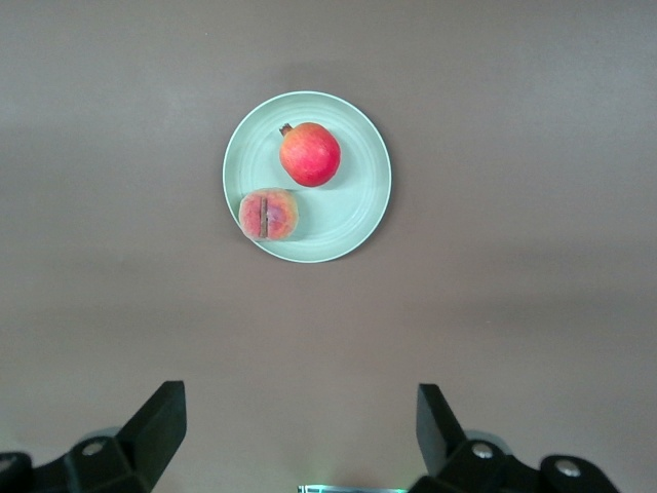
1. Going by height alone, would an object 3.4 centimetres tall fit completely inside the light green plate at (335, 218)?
No
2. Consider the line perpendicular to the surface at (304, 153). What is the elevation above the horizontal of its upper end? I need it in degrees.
80 deg
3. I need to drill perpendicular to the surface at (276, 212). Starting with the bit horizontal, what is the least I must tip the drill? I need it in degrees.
71 deg
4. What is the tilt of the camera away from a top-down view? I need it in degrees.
13 deg
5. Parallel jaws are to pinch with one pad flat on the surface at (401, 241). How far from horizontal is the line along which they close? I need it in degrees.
90 deg
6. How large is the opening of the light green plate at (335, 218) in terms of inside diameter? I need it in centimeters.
21.3 centimetres
